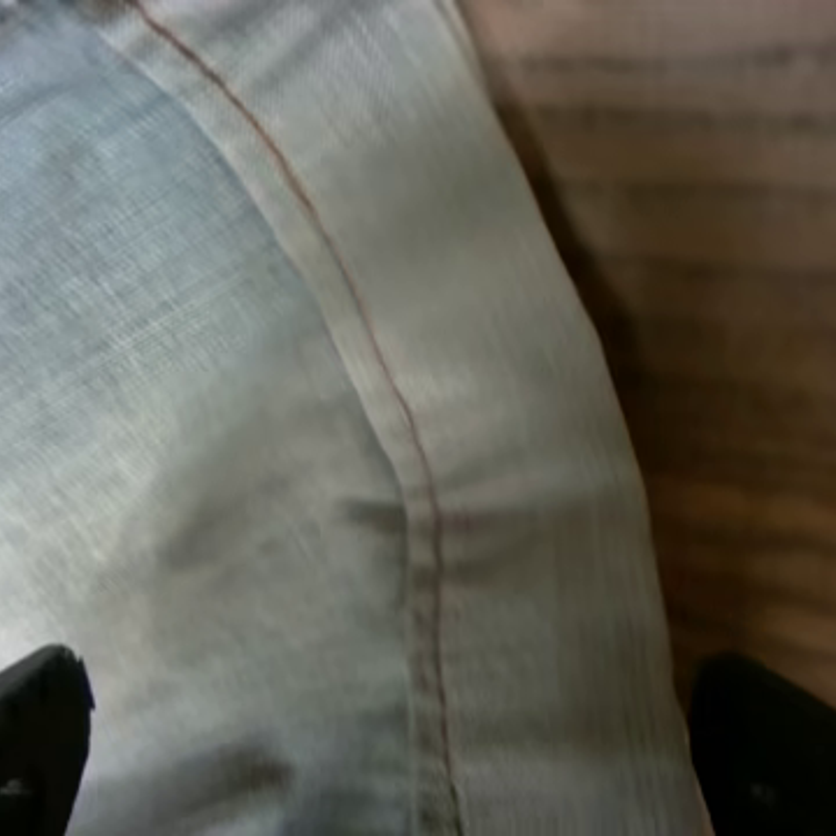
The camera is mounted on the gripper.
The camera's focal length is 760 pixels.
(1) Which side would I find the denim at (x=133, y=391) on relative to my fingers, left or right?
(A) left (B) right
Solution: (A) left
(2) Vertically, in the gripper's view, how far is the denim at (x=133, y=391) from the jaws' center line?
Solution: up by 2.0 cm
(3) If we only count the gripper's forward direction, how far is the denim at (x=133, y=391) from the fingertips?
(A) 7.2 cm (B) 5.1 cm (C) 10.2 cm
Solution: (B) 5.1 cm
